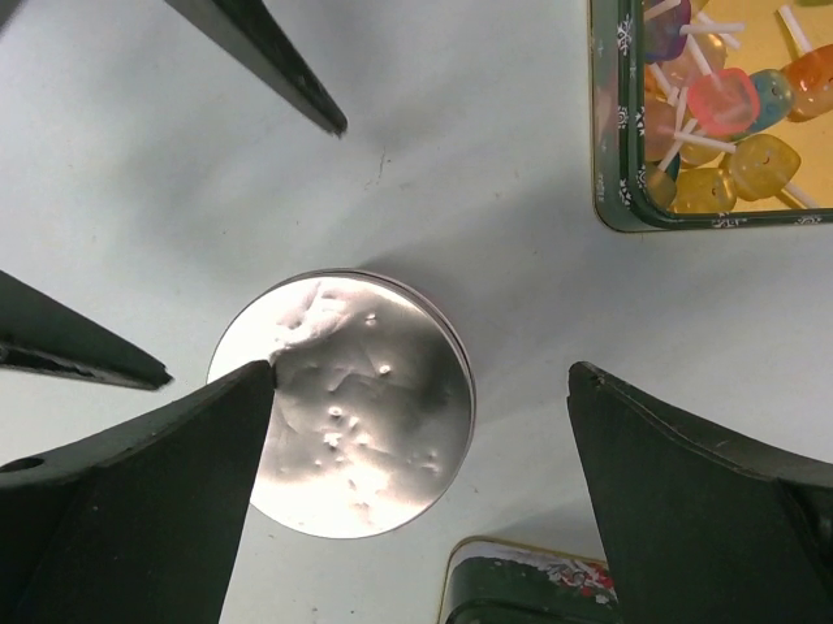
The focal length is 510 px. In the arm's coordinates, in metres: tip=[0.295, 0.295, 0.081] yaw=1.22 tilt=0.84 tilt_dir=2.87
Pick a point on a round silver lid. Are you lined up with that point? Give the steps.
Round silver lid: pixel (368, 436)
Going straight down, the gripper lands at: (418, 372)
Error right in the image: about -0.015 m
Error up in the image: about -0.019 m
Image right, in the arm's axes = (cos(yaw), sin(yaw)) = (cos(1.22), sin(1.22)) = (0.344, 0.939)
Image up, in the arm's axes = (-sin(yaw), cos(yaw)) = (-0.939, 0.344)
Move = error right * image right + error up * image up = -0.015 * (0.344, 0.939) + (-0.019) * (-0.939, 0.344) = (0.013, -0.021) m
New position = tip + move = (0.295, 0.295) + (0.013, -0.021) = (0.308, 0.274) m
Distance to move = sqrt(0.013^2 + (-0.021)^2) = 0.025 m
Lined up (within 0.02 m)? 0.025 >= 0.02, so no
